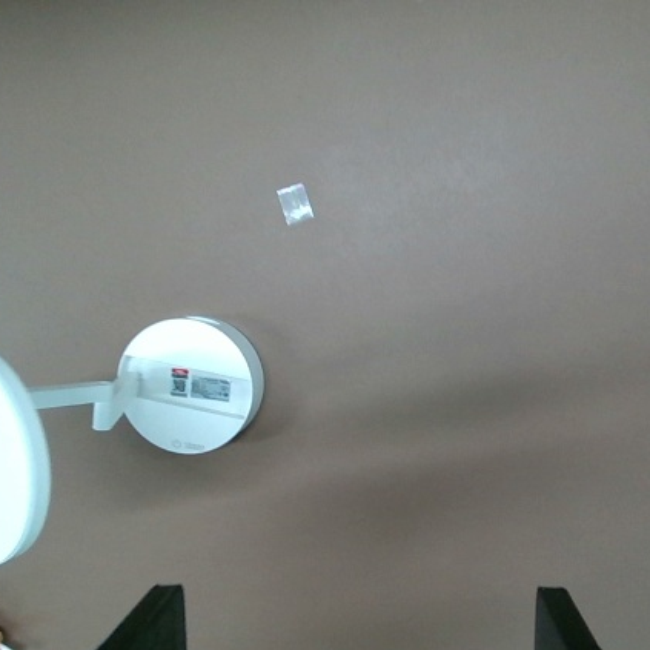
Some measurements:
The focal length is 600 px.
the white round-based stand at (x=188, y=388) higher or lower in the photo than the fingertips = Higher.
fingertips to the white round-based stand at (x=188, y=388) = 391 millimeters.
